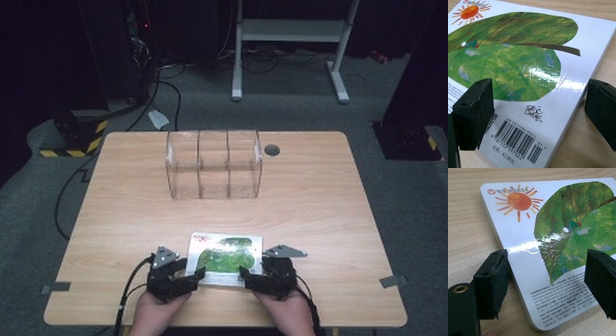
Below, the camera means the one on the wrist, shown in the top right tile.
| depth at the book located at <512, 59> (m) | 0.127 |
| depth at the surface at <472, 35> (m) | 0.154 |
| depth at the surface at <570, 100> (m) | 0.090 |
| depth at the surface at <609, 134> (m) | 0.072 |
| depth at the surface at <529, 93> (m) | 0.097 |
| depth at the surface at <560, 108> (m) | 0.089 |
